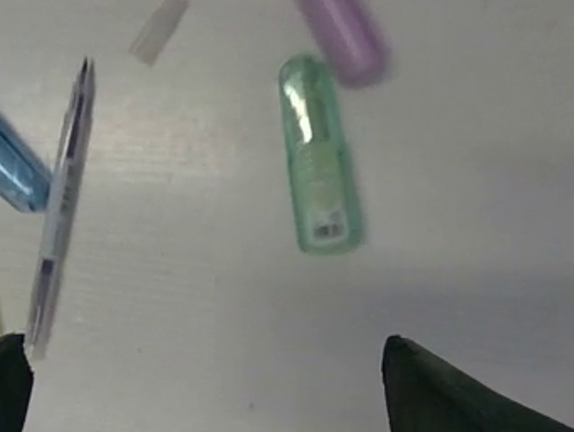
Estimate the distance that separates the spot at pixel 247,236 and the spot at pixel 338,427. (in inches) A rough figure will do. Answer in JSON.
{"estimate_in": 4}
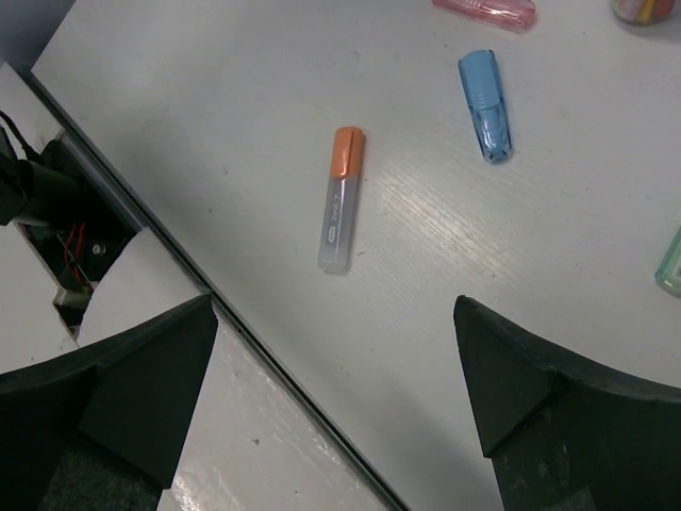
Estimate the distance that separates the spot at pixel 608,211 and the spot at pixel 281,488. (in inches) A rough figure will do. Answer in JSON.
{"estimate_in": 12}
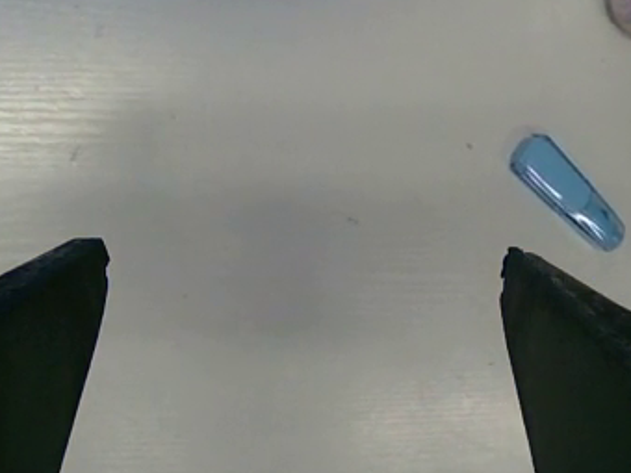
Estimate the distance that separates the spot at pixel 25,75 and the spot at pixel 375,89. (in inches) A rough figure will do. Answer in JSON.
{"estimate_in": 7}
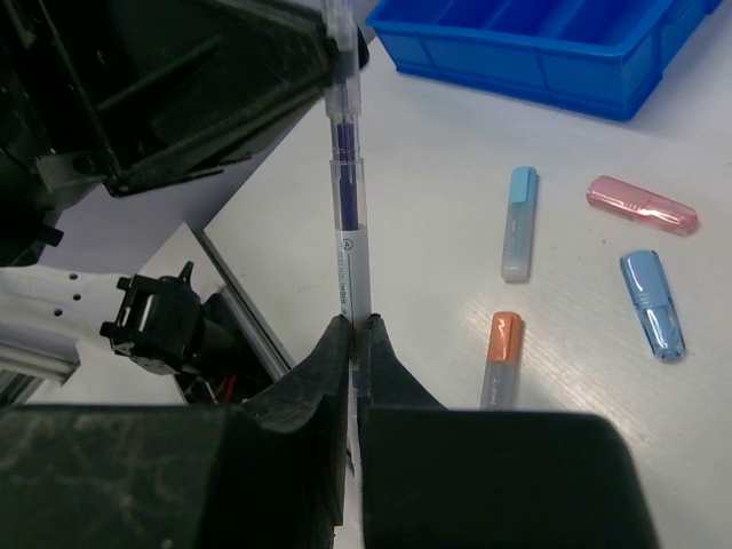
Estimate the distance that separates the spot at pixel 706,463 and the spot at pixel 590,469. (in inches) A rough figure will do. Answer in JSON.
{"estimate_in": 13}
